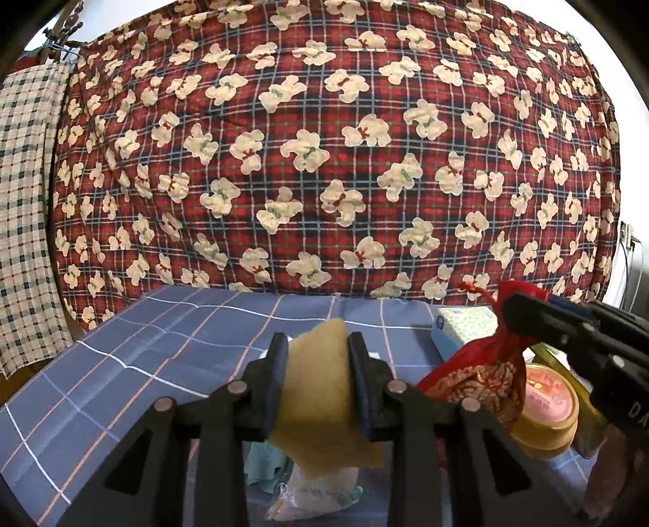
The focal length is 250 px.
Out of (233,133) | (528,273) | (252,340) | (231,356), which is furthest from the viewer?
(528,273)

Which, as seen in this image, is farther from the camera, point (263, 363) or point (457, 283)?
point (457, 283)

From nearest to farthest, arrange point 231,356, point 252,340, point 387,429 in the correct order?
point 387,429
point 231,356
point 252,340

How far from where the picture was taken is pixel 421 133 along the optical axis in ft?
1.066

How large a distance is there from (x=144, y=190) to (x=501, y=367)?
0.580 metres

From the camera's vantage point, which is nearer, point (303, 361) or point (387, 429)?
point (387, 429)

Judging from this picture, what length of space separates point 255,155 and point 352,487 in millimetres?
425

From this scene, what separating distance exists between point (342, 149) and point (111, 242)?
1.903 ft

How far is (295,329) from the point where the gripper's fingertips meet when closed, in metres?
0.218

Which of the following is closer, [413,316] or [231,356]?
[231,356]

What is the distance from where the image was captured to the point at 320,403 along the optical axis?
80 mm

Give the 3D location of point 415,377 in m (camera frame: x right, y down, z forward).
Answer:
(0.111, 0.114, 0.250)

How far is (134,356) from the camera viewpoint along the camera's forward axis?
0.240 metres

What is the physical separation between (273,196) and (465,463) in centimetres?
40.3

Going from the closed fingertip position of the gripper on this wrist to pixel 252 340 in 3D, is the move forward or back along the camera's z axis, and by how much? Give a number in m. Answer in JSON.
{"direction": "forward", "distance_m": 0.181}

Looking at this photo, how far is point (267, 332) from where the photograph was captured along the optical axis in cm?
33.4

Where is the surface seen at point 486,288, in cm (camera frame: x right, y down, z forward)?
(35.4, 2.2, 43.1)

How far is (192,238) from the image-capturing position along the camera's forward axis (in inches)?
16.96

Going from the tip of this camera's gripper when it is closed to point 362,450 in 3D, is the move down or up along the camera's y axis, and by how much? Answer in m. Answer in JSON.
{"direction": "down", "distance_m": 0.038}

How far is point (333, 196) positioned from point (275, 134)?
141 millimetres

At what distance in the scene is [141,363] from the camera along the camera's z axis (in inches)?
9.17

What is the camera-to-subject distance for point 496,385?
0.300 feet

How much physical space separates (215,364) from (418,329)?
289 mm

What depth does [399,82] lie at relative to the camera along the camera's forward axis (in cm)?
30.1

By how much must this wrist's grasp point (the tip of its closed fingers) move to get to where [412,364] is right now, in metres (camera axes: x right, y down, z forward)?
(0.116, 0.072, 0.143)

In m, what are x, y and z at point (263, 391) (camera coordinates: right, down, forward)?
(-0.019, 0.039, 0.077)

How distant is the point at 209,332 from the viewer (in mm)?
318
